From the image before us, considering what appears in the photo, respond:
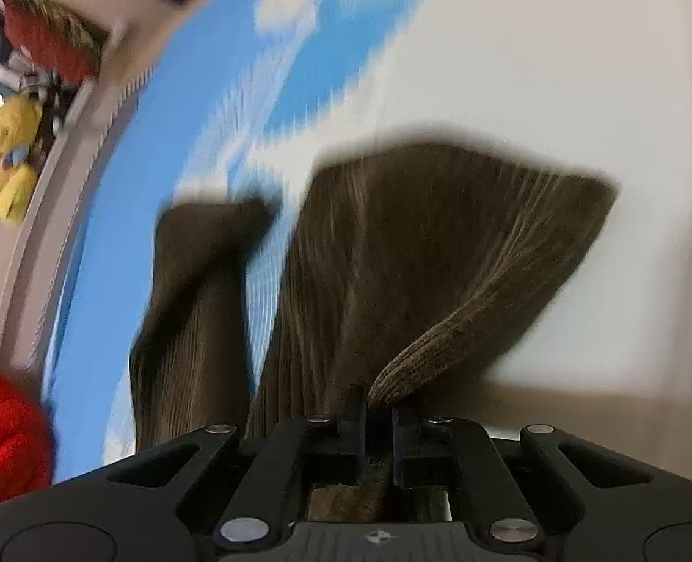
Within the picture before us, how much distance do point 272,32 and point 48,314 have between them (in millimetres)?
908

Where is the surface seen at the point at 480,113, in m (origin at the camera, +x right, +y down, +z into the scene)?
(0.067, -0.086, 0.214)

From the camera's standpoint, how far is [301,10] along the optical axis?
417 mm

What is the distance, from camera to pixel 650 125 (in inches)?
5.81

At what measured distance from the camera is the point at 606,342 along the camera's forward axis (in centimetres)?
14.1

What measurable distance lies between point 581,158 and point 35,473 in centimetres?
91.5

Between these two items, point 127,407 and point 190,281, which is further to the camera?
point 127,407

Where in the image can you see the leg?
[416,357]

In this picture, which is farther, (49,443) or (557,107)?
(49,443)

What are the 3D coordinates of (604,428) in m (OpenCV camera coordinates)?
(0.087, 0.050, 0.132)

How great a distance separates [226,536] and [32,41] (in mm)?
1426

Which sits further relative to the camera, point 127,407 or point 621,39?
point 127,407

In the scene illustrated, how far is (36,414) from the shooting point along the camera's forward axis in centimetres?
71.4

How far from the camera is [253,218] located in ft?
1.050

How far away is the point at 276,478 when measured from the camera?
71 mm

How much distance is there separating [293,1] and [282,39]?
6.8cm

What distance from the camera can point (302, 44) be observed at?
0.387m

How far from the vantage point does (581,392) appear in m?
0.142
